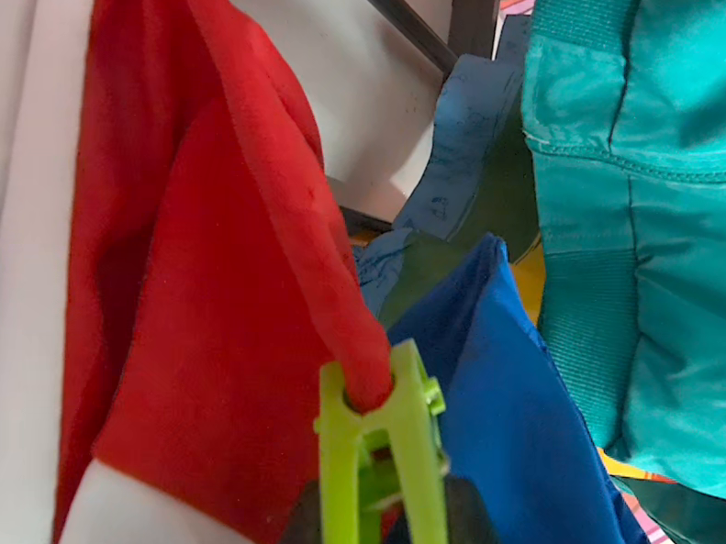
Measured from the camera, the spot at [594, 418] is 272 mm away.
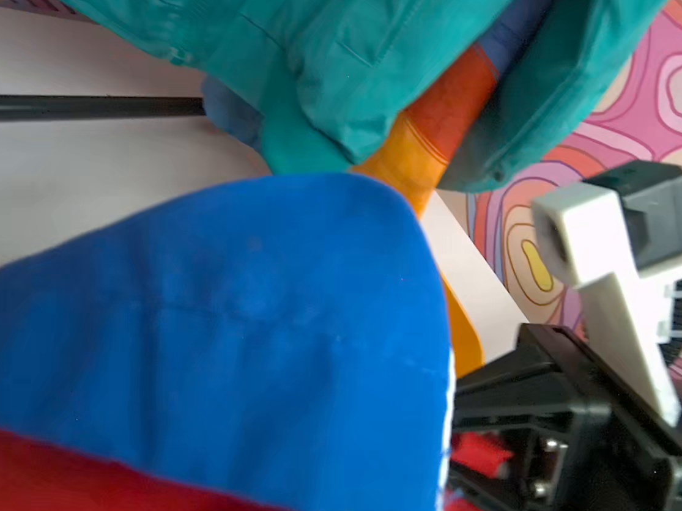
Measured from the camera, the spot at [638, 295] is 136 mm away.
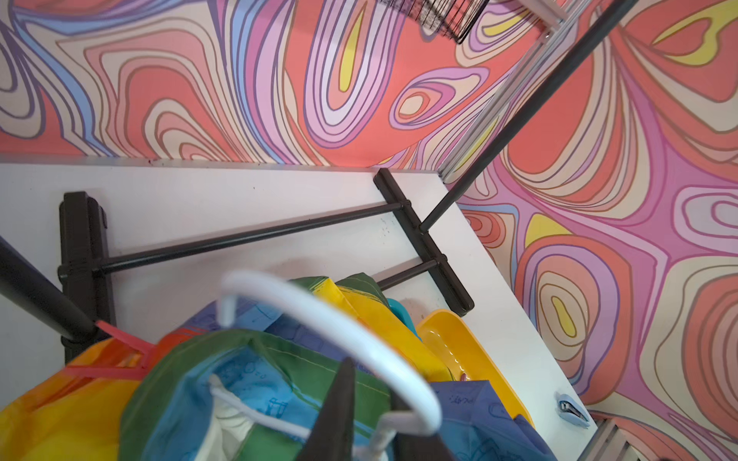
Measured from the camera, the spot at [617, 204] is 544 mm away.
